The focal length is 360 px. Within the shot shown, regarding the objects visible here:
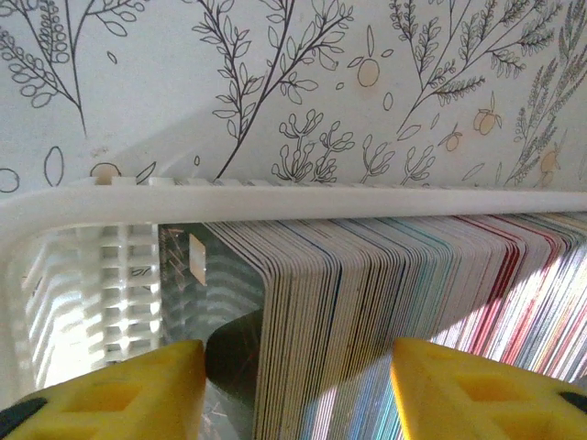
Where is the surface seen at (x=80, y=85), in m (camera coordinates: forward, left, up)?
(0.089, 0.054, 0.034)

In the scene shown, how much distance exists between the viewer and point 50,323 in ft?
0.338

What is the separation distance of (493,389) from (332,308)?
0.116ft

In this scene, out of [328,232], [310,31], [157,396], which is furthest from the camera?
[310,31]

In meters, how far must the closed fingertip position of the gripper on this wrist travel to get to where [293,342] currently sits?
0.021

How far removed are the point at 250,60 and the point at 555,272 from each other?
118mm

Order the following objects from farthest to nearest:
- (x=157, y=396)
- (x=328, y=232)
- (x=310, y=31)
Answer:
1. (x=310, y=31)
2. (x=328, y=232)
3. (x=157, y=396)

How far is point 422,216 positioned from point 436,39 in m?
0.070

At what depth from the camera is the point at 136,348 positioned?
120 mm

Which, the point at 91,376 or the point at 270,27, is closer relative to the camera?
the point at 91,376

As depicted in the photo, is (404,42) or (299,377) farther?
(404,42)

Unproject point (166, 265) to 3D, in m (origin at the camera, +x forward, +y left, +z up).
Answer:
(0.102, 0.037, -0.013)

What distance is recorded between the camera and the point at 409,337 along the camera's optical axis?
0.093 m

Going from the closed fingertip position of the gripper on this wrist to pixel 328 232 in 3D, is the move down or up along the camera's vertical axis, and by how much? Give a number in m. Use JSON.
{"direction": "up", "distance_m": 0.033}

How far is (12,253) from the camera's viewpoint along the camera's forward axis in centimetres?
6.1

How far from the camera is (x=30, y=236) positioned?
6.1 centimetres

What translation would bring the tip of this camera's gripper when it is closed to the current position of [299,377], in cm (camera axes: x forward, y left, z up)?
(-1.3, 0.0, 0.0)

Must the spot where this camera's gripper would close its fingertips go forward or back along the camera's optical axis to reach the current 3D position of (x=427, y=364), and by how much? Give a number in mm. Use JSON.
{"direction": "back", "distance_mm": 20}

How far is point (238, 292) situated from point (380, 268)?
3.1cm

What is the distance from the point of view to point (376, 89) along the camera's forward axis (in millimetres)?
126

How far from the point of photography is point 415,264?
0.083m

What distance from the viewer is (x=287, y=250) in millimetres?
73

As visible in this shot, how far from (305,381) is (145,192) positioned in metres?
0.054

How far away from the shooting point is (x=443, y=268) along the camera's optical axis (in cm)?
8.8

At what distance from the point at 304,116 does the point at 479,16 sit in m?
0.079

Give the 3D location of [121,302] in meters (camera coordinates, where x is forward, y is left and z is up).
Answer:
(0.111, 0.055, -0.026)

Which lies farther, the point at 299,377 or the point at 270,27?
the point at 270,27
